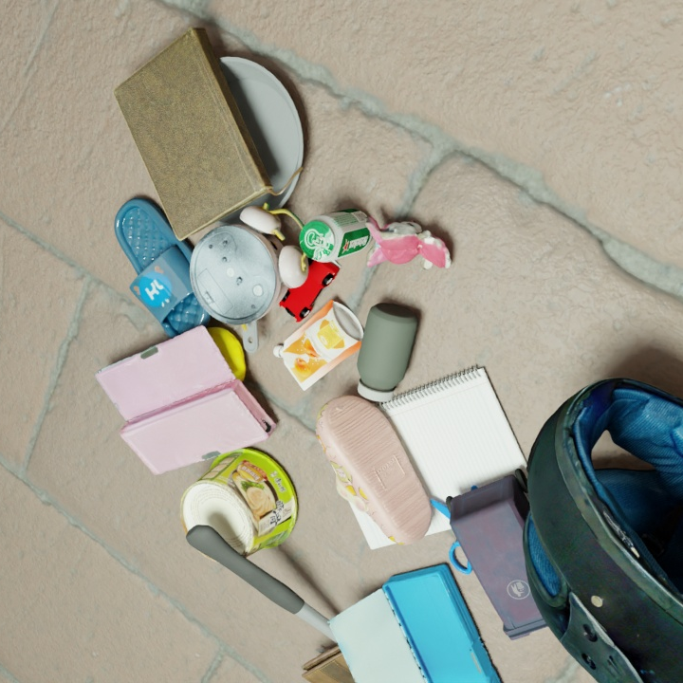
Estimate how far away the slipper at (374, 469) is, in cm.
105.3
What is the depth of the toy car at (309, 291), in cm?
107.3
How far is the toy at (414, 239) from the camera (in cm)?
98.9
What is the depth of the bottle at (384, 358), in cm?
102.4
